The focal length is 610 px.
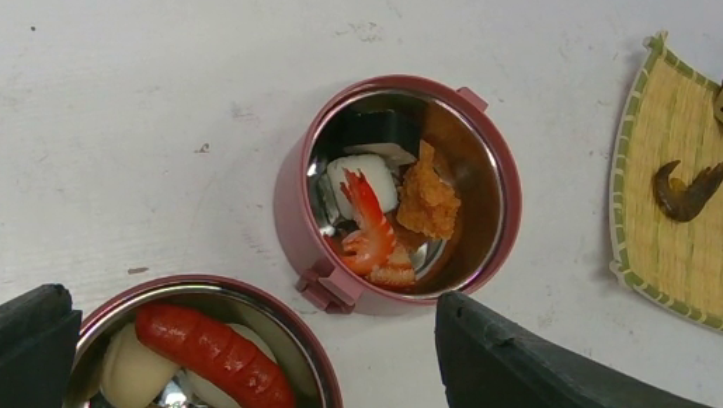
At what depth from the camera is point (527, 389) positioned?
97 millimetres

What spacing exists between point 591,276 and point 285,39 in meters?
0.290

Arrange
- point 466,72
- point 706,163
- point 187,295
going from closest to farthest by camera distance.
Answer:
point 187,295
point 466,72
point 706,163

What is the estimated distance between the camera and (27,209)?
1.142ft

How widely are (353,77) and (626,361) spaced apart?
0.292m

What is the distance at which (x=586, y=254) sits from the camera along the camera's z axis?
488mm

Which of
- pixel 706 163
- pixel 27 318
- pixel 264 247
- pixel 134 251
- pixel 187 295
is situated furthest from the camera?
pixel 706 163

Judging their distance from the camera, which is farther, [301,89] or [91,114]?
[301,89]

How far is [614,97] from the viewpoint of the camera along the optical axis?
0.541 m

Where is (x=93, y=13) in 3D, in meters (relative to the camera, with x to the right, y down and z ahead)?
(-0.182, -0.130, 0.396)

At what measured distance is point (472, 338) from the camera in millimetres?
123

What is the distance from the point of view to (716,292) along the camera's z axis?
514 mm

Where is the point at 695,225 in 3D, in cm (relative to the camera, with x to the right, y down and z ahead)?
(26.4, 1.8, 52.7)

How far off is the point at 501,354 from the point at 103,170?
12.93 inches

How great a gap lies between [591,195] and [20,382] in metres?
0.469

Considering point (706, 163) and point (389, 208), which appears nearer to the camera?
point (389, 208)

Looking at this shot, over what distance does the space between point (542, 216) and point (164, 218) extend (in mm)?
282

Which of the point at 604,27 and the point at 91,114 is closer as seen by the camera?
the point at 91,114

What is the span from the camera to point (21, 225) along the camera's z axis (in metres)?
0.345

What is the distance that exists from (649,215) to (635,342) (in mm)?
101

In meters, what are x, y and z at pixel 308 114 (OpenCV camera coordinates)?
(-0.039, -0.064, 0.435)

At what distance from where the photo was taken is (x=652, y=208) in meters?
0.513

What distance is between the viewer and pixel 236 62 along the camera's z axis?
16.74 inches
